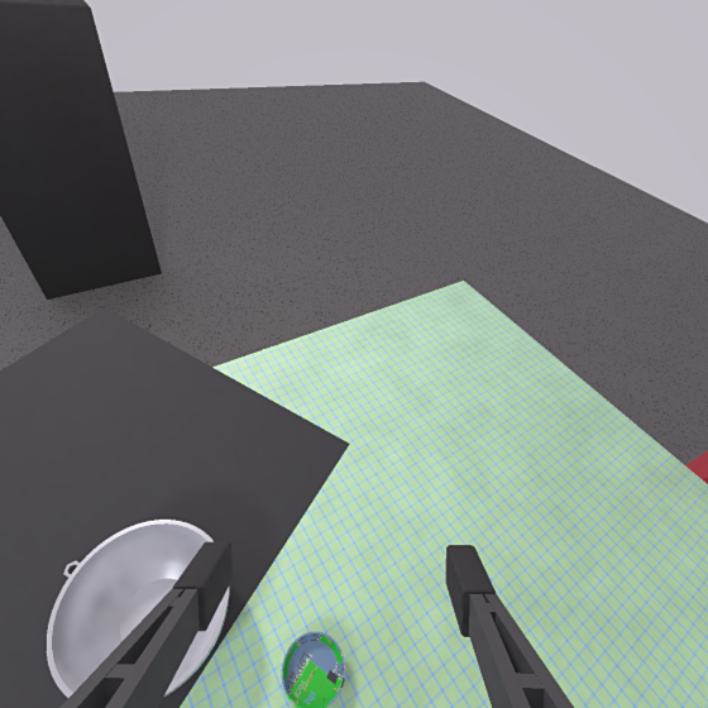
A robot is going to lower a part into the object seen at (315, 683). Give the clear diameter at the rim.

~5.1 cm

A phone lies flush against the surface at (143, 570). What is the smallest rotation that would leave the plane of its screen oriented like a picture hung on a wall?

~52°

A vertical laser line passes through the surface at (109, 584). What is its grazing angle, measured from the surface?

~43°

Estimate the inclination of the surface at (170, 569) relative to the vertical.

~55°

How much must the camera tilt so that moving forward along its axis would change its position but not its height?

~47°

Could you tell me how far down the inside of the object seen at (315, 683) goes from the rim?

~1.1 cm

